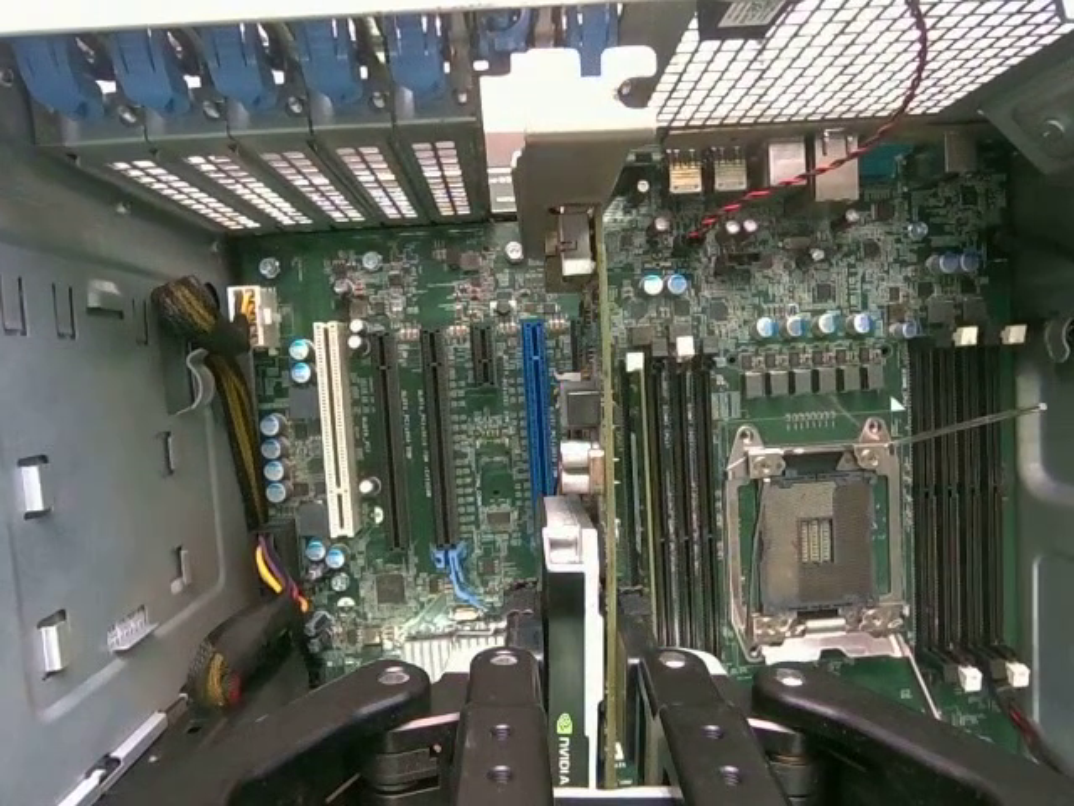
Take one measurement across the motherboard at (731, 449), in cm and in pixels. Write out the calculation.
True span: about 31.1 cm
Opposite edges: (262, 446), (1002, 452)
Apparent span = sqrt((1002 - 262)^2 + (452 - 446)^2) = 740 px
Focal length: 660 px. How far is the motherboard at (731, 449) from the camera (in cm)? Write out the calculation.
Depth = focal length * true span / apparent span = 660 * 31.1 / 740 = 27.7 cm
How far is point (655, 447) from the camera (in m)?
0.275
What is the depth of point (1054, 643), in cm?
27.4
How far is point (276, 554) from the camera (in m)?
0.247
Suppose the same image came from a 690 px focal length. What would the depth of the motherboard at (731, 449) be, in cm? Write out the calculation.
Depth = focal length * true span / apparent span = 690 * 31.1 / 740 = 29.0 cm
